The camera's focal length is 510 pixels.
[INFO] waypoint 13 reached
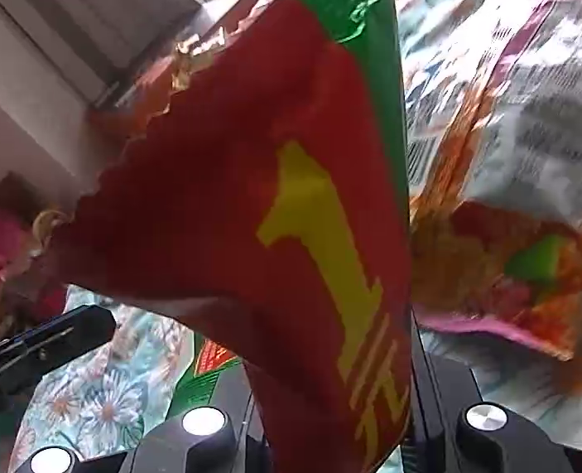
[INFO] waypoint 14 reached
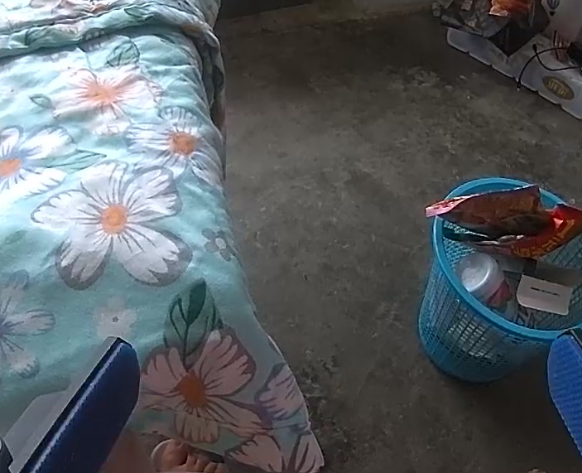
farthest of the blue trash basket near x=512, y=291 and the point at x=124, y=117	The blue trash basket near x=512, y=291
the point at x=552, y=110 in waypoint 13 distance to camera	6.9 inches
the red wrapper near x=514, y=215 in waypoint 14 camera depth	21.2 inches
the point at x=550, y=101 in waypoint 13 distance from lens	6.9 inches
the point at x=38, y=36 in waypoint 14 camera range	12.1 inches
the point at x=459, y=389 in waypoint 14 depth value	27.6 inches
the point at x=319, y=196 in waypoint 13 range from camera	2.6 inches
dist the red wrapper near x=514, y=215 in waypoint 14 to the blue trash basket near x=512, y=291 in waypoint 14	3.7 inches
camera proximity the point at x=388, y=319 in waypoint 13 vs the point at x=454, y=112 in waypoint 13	The point at x=388, y=319 in waypoint 13
